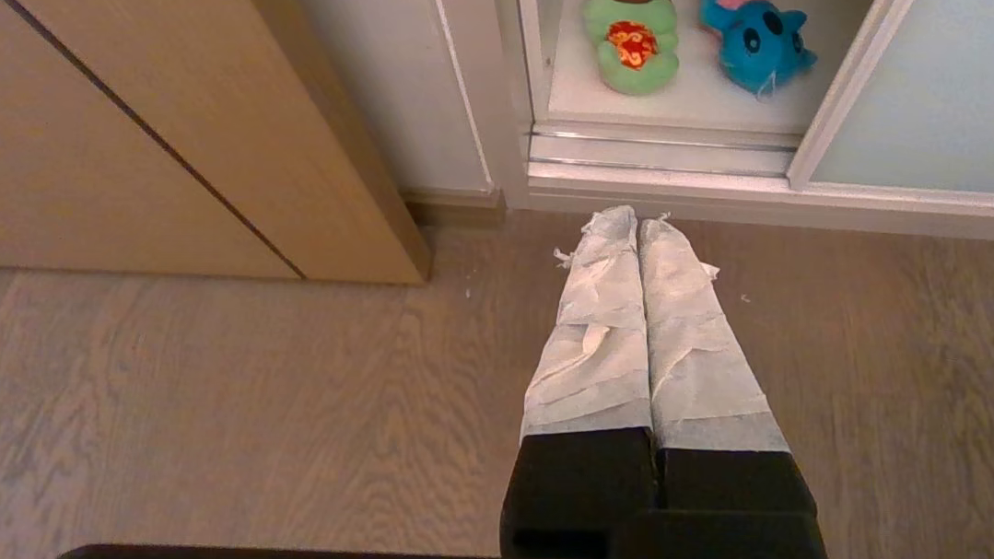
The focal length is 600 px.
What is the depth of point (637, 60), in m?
0.751
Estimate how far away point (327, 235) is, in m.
0.629
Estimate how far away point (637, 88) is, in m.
0.780
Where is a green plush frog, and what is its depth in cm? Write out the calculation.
Location: (629, 11)
Edges: (589, 34), (675, 27)
Apparent size = sqrt((675 - 589)^2 + (34 - 27)^2) = 86 px
Real size: about 11.5 cm
Depth = focal length * real size / apparent size = 600 * 11.5 / 86 = 80.2 cm
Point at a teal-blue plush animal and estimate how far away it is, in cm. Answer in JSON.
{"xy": [764, 55], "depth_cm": 73.6}
